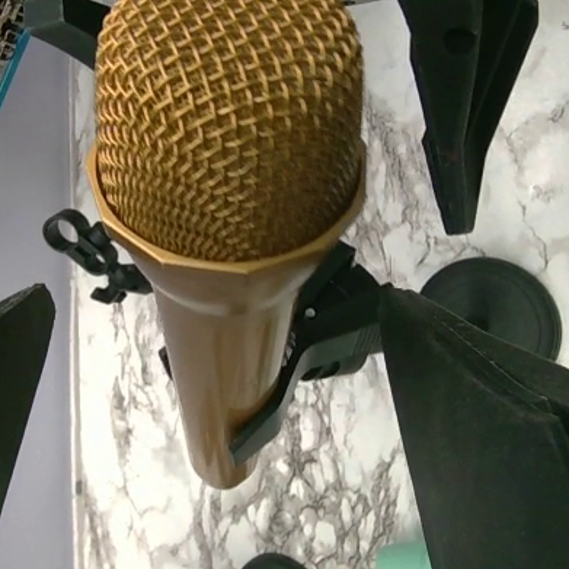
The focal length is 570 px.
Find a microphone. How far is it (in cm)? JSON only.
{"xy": [229, 153], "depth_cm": 7.8}
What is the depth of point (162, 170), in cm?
8.2
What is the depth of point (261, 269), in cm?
9.1
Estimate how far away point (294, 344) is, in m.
0.189
